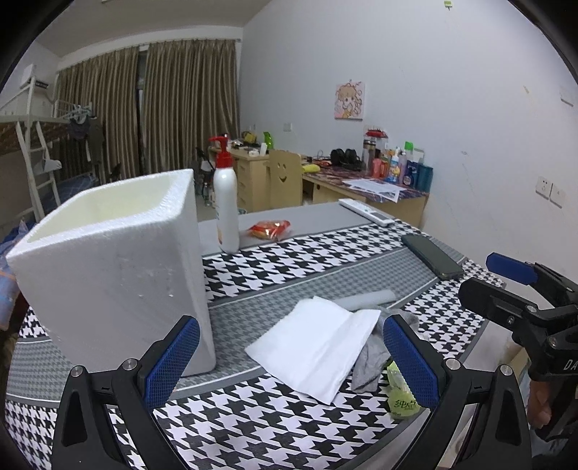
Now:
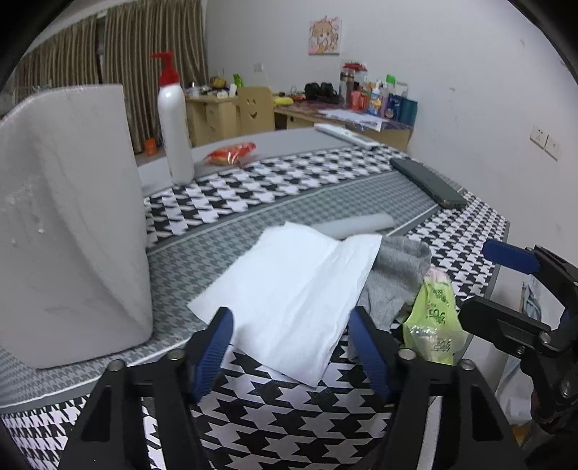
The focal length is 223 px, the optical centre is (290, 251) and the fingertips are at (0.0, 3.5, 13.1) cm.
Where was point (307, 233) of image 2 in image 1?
[329, 306]
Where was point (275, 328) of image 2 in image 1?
[304, 368]
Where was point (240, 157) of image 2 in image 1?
[278, 234]
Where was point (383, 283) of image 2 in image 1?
[379, 342]
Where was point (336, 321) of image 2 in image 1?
[345, 365]
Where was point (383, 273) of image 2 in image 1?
[379, 336]
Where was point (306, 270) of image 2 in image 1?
[327, 332]
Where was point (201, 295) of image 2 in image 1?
[253, 344]
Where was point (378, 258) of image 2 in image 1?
[377, 325]
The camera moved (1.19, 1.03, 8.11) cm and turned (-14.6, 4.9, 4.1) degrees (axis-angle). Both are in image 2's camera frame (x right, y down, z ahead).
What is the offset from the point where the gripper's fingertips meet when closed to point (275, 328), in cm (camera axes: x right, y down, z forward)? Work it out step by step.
Match in image 1: (304, 368)
Lens distortion: too large to triangulate
Depth ≈ 14.0 cm
Right of the camera ≈ -1.0 cm
Down from the camera ≈ 5.0 cm
From the fingertips = (right, down, depth) - fingertips = (-1.0, 5.0, 14.0) - (0.0, 3.5, 13.1) = (-1.0, 1.5, 0.9) cm
Between the fingers? maybe
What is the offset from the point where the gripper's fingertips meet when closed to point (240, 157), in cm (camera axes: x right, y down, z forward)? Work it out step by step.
Match in image 1: (278, 234)
Lens distortion: too large to triangulate
Depth ≈ 31.5 cm
Right of the camera ≈ -7.7 cm
Down from the camera ≈ -14.5 cm
From the fingertips = (right, down, depth) - fingertips = (-7.7, -14.5, 31.5) - (0.0, 3.5, 13.1) = (-7.7, -18.0, 18.4) cm
Between the fingers? no
